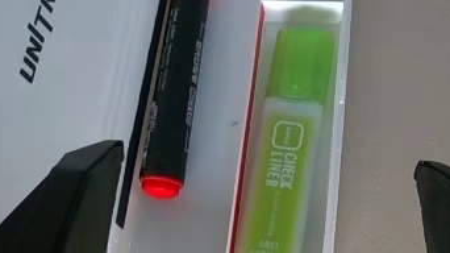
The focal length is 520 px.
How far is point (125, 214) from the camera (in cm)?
21.5
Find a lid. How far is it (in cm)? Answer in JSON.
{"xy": [19, 71], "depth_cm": 18.3}
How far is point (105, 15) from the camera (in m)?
0.221
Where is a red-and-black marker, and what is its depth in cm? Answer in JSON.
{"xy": [176, 82], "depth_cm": 22.3}
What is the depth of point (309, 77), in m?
0.215
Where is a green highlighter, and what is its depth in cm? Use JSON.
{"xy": [274, 220], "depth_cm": 19.9}
